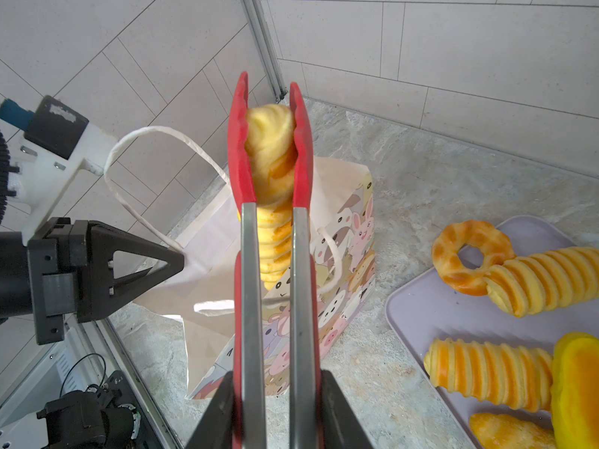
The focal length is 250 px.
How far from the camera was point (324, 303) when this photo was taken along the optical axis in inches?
10.62

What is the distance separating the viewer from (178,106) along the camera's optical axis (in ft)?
1.876

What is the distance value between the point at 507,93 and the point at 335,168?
0.398m

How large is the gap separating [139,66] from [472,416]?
2.455 feet

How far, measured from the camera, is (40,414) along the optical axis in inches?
11.34

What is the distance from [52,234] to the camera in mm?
159

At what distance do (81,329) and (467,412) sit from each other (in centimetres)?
74.9

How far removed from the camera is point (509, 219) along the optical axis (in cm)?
41.9

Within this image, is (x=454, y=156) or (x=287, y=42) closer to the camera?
(x=454, y=156)

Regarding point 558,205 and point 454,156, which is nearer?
point 558,205

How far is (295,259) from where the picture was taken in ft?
0.339

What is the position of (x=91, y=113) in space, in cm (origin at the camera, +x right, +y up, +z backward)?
(-39.2, 19.4, -45.6)

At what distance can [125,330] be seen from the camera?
504mm

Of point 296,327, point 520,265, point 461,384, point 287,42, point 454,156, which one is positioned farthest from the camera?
point 287,42

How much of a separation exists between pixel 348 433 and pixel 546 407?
38.6cm

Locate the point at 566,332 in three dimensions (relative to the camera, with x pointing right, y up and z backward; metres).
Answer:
(0.339, -0.130, -0.347)

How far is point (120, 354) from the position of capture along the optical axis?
0.479m

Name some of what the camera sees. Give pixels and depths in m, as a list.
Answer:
- striped loaf [273, 163]: 0.133 m
- lilac tray [437, 311]: 0.388 m
